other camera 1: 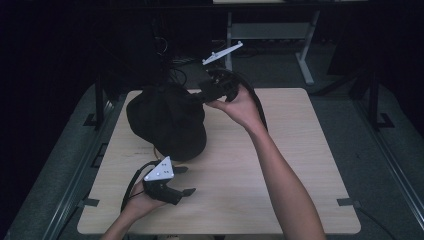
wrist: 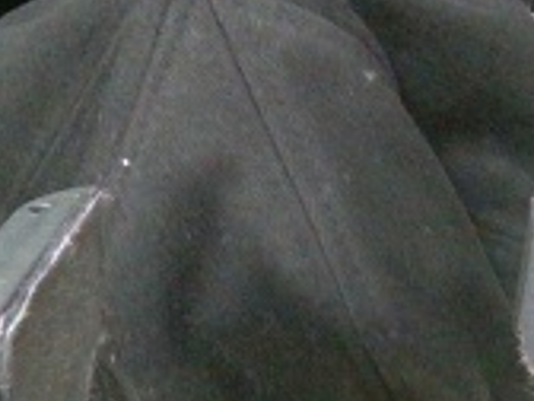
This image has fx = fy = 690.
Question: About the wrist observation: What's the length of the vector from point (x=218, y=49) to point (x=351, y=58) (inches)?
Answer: Around 1.2 in.

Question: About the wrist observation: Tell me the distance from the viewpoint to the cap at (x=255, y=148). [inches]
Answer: Around 6.2 in.

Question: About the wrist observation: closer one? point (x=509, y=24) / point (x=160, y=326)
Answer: Point (x=160, y=326).

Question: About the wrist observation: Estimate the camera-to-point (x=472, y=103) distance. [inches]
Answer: Around 8.0 in.

